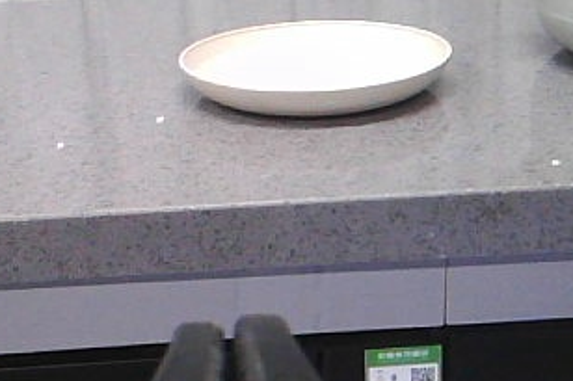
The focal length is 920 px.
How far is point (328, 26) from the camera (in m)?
0.756
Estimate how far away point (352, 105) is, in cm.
59.6
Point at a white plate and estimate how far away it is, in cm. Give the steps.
Pixel: (330, 67)
Edges: (181, 67), (441, 67)
Apparent size = 441 - 181 = 260 px
Real size ≈ 18.8 cm
Depth = focal length * real size / apparent size = 920 * 18.8 / 260 = 66.5 cm
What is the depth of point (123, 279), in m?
0.515
